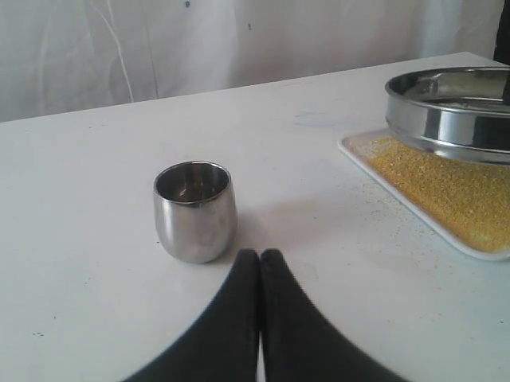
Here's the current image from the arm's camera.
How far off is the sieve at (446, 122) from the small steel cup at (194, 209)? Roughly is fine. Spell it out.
two hundred nine millimetres
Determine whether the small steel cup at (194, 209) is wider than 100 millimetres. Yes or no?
no
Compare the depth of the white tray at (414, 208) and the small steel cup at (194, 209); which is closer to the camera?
the small steel cup
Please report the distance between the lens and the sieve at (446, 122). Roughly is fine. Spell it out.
three hundred eight millimetres
